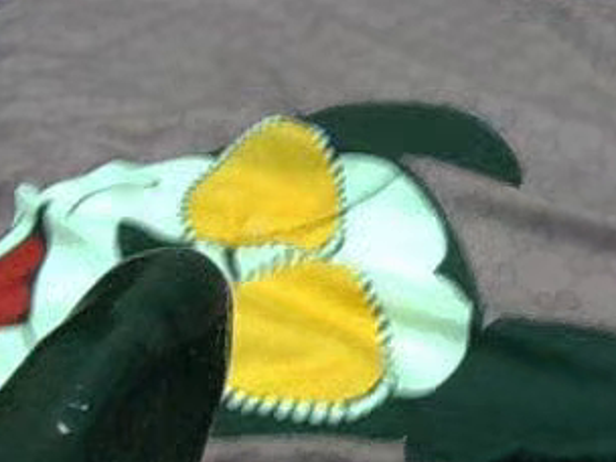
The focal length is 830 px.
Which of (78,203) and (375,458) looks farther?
(78,203)

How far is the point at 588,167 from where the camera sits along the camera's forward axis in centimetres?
35.9

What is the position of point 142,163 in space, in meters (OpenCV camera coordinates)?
(-0.069, -0.029, 0.368)

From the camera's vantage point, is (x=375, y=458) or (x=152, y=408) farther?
(x=375, y=458)

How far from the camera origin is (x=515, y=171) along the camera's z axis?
1.173 feet

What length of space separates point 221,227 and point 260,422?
101 mm

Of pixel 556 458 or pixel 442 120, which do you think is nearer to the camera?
pixel 556 458

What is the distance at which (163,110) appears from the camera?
0.41 metres

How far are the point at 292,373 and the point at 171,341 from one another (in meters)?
0.18

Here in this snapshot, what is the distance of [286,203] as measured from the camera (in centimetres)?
33.6

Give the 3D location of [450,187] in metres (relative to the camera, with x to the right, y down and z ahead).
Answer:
(0.058, -0.018, 0.331)

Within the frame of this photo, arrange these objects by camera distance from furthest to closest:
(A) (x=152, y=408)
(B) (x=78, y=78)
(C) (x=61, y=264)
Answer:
1. (B) (x=78, y=78)
2. (C) (x=61, y=264)
3. (A) (x=152, y=408)

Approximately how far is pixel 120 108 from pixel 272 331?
0.586 ft

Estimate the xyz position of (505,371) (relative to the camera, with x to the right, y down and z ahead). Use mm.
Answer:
(64, 46, 261)

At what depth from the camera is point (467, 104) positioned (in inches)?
16.00

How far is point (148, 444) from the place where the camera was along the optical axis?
7.7 cm

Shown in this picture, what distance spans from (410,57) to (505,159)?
0.360 feet

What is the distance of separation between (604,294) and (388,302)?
0.08 m

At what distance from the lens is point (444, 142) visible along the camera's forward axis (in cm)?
37.7

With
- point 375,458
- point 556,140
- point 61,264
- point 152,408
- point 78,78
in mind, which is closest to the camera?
point 152,408

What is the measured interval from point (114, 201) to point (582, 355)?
193 millimetres

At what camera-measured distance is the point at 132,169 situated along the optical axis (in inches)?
14.40

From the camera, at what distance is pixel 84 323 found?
0.264 feet
